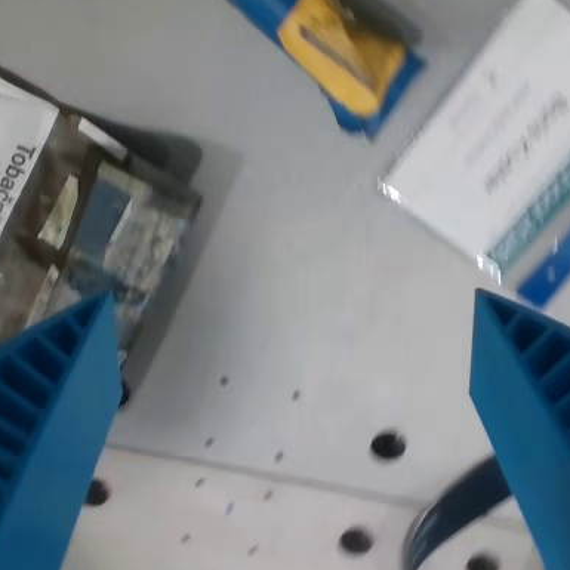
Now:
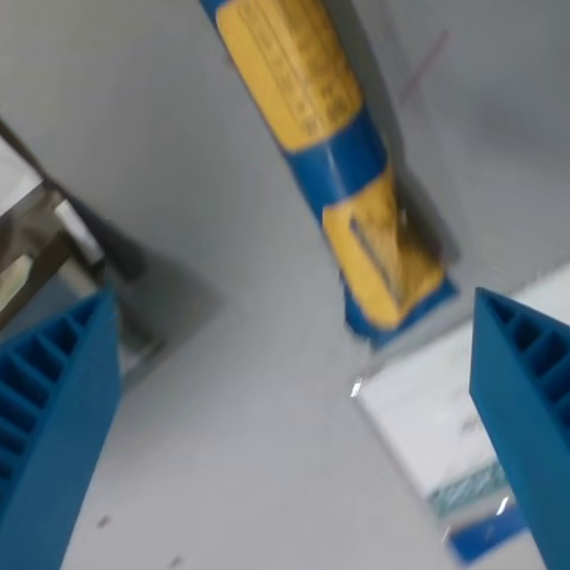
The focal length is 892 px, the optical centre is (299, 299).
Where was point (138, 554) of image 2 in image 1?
[262, 398]
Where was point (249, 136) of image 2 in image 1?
[202, 2]
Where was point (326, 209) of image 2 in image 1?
[279, 31]
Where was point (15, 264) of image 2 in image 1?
[66, 186]
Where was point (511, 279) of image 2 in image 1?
[474, 39]
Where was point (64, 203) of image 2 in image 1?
[82, 121]
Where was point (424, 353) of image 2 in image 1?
[425, 133]
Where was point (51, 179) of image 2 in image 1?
[65, 106]
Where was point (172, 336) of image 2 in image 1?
[212, 201]
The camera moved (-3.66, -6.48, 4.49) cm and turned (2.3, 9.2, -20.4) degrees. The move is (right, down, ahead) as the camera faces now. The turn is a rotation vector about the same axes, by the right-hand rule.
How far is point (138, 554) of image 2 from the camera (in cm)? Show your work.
Match in image 1: (262, 398)
Lens distortion: small
Without the rotation = (262, 398) rotated by (-2.3, -9.2, 20.4) degrees = (79, 391)
Shift in y = 391 - 554 = -163 px
Pixels from centre = 391 - 299 = 92 px
Depth = (focal length · move down - pixels from centre · move ahead) / shift = (892 · (-6.48) - 92 · 4.49) / (-163) = (-5780.16 - 413.08) / (-163) = -6193.24 / (-163) = 38.0 cm
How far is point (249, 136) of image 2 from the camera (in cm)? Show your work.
Match in image 1: (202, 2)
Lens distortion: small
Without the rotation = (202, 2) rotated by (-2.3, -9.2, 20.4) degrees = (165, -6)
Shift in y = -6 - 136 = -142 px
Pixels from centre = -6 - 299 = -305 px
Depth = (focal length · move down - pixels from centre · move ahead) / shift = (892 · (-6.48) - (-305) · 4.49) / (-142) = (-5780.16 - (-1369.45)) / (-142) = -4410.71 / (-142) = 31.1 cm
